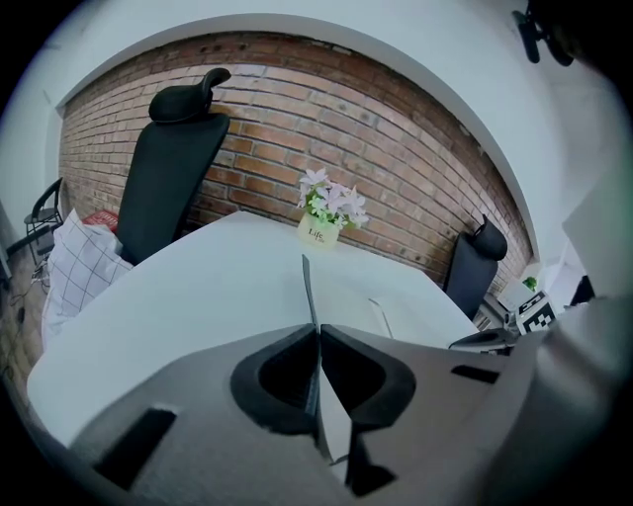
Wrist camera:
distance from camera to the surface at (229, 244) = 10.7 inches
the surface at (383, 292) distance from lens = 12.7 inches
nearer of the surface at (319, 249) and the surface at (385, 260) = The surface at (319, 249)
